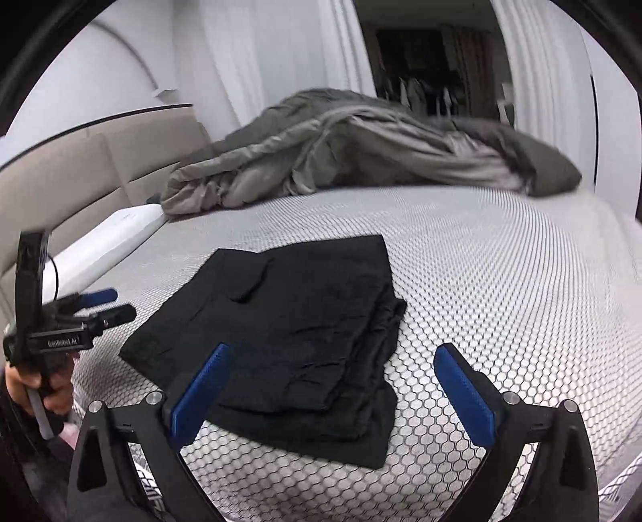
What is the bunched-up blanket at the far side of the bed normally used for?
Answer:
Keeping warm while sleeping
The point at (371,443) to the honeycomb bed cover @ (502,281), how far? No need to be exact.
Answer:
9 inches
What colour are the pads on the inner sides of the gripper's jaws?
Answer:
Blue
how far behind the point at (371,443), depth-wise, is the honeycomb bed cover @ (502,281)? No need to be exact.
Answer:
5 inches
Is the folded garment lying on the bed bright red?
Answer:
No, the folded garment is black.
